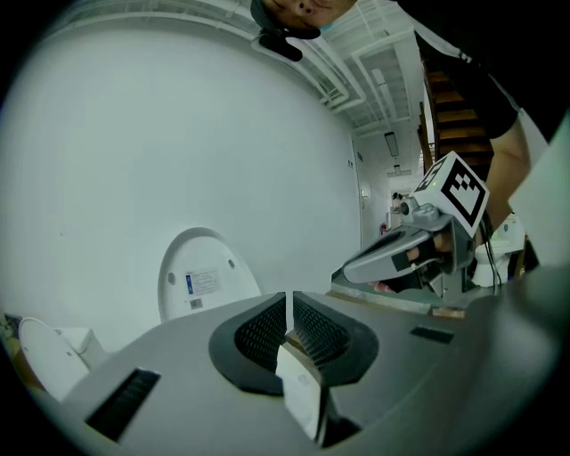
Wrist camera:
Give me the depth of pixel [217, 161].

About 62.0 centimetres.

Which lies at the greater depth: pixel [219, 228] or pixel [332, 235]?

Pixel [332, 235], by depth.

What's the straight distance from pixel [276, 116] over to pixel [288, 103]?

They're about 26.9 centimetres apart.

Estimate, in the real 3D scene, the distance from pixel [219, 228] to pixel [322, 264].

Around 100.3 centimetres, point to point.

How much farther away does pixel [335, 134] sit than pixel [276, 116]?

Close to 64.3 centimetres.

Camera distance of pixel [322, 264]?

Approximately 126.8 centimetres.

